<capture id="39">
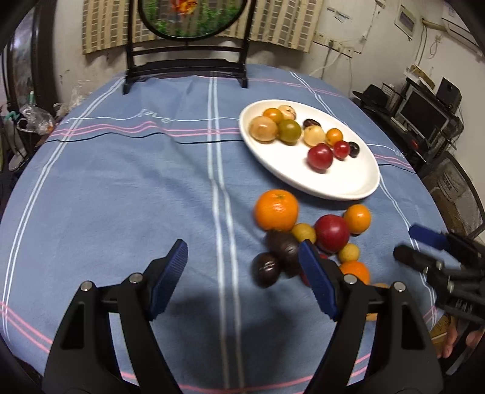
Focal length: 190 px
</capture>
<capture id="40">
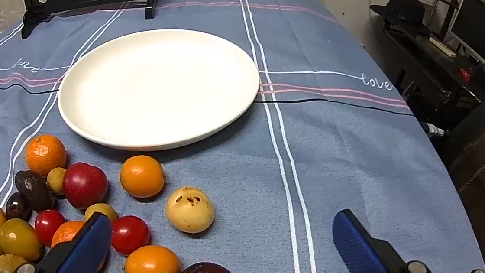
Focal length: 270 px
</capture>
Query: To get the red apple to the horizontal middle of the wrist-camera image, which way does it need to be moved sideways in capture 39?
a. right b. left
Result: b
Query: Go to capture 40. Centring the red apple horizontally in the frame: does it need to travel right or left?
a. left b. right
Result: b
